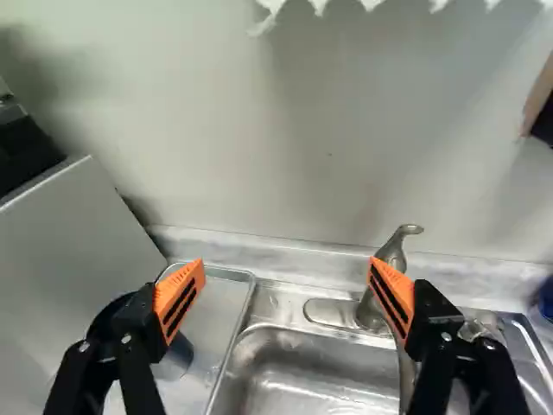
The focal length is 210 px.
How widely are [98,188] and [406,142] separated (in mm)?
490

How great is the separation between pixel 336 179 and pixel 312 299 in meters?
0.268

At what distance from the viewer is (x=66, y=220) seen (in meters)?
0.300

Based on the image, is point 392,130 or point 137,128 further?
point 137,128

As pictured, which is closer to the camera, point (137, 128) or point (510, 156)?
point (510, 156)

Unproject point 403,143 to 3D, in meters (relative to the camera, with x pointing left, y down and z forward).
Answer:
(-0.169, -0.104, 0.294)

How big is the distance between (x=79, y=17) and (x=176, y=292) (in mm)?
407

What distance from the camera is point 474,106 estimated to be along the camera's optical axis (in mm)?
250

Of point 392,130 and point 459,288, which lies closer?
point 392,130

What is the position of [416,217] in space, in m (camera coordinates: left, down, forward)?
(-0.236, 0.003, 0.369)

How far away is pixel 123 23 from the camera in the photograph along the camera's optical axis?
10.34 inches

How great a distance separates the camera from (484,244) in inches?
14.96

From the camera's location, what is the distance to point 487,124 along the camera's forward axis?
0.259 meters

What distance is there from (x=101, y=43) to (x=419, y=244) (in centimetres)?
62.1

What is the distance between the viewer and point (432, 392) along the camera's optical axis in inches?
3.21

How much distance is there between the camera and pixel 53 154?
0.989 ft

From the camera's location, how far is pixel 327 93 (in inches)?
10.73

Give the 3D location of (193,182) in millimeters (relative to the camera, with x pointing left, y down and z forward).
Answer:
(185, -67, 418)

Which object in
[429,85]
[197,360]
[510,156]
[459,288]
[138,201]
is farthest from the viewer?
[138,201]

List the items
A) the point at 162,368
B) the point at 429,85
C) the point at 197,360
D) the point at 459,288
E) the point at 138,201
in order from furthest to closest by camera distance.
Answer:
the point at 138,201, the point at 459,288, the point at 197,360, the point at 162,368, the point at 429,85

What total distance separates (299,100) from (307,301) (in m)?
0.385

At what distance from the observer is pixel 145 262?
44.8cm

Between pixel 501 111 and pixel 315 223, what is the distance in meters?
0.307
